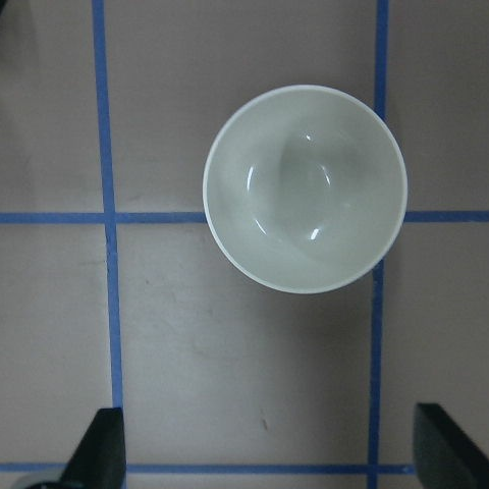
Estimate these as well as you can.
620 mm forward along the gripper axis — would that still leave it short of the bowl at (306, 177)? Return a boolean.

false

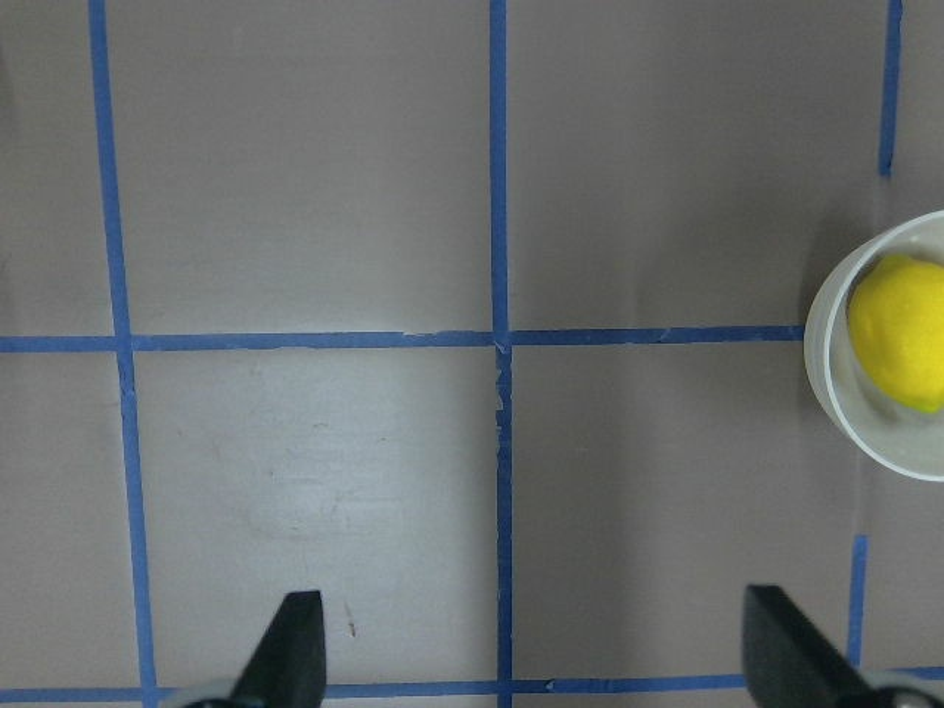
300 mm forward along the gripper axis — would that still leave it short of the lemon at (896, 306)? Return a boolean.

false

